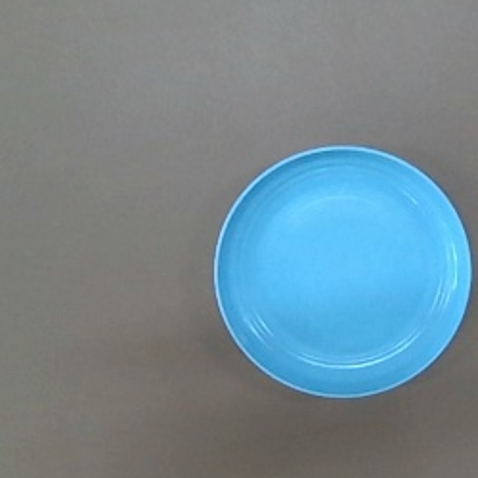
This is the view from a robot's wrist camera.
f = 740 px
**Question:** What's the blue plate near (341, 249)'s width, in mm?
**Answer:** ~194 millimeters

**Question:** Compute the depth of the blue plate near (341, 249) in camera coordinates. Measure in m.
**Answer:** ~0.584 meters

